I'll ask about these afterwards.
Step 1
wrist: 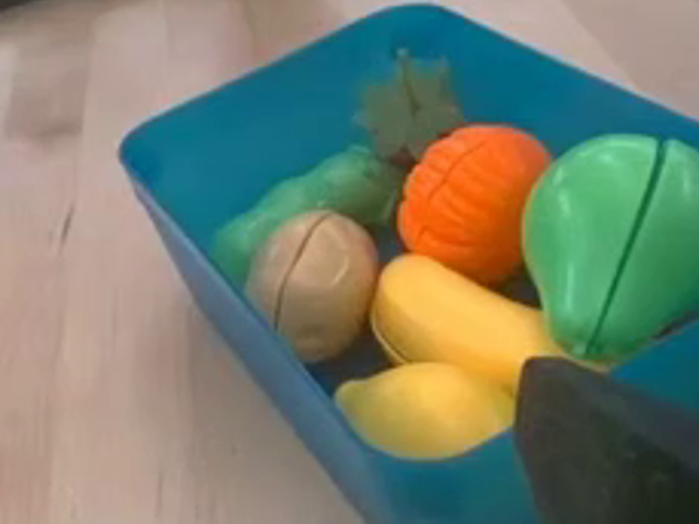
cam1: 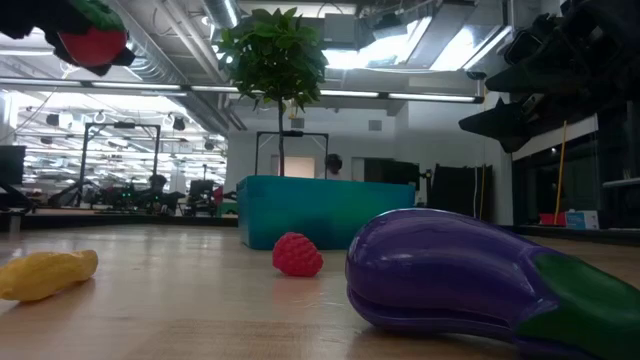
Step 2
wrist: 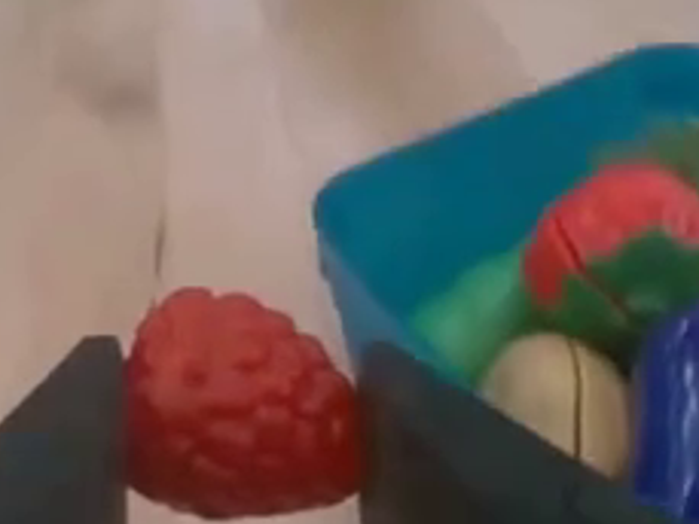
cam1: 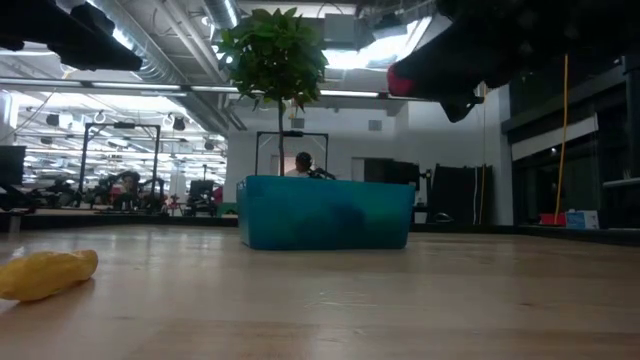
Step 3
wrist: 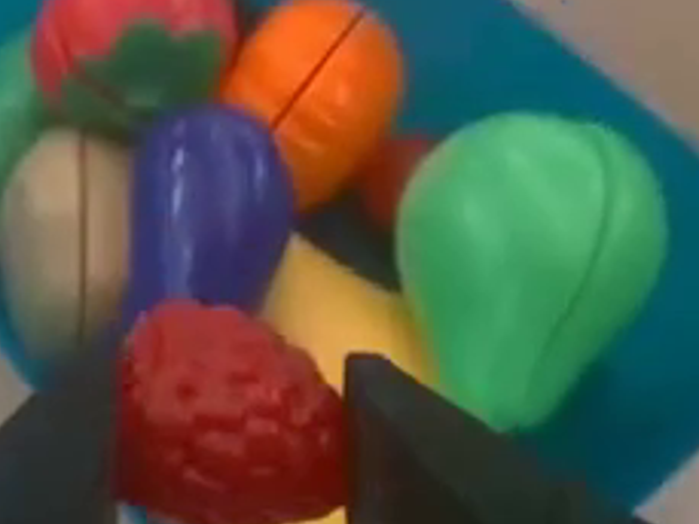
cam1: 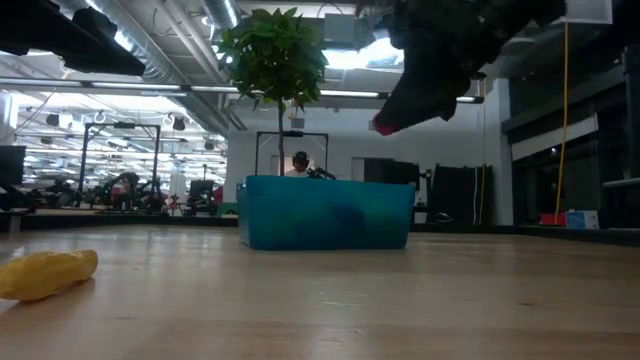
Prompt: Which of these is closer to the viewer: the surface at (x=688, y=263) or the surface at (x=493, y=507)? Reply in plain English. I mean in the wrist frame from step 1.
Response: The surface at (x=493, y=507), it seems.

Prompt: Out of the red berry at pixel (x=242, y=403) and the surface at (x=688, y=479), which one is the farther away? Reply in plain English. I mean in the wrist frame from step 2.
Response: The surface at (x=688, y=479) is farther.

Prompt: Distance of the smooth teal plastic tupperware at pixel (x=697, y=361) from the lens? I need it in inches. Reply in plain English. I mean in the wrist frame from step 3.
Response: Maybe 8.6in.

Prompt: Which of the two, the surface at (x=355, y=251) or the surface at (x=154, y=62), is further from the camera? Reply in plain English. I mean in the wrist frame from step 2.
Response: I'd go with the surface at (x=154, y=62).

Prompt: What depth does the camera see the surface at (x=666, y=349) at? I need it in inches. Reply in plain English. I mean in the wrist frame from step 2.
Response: I'd say 9.2in.

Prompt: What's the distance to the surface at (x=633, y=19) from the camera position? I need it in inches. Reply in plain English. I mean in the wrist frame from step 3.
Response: The camera is 12.1in from the surface at (x=633, y=19).

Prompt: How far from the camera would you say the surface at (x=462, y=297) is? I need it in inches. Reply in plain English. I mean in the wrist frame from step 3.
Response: 7.9in, roughly.

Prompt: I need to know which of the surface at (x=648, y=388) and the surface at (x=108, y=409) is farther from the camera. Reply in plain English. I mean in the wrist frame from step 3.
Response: The surface at (x=648, y=388), it's more distant.

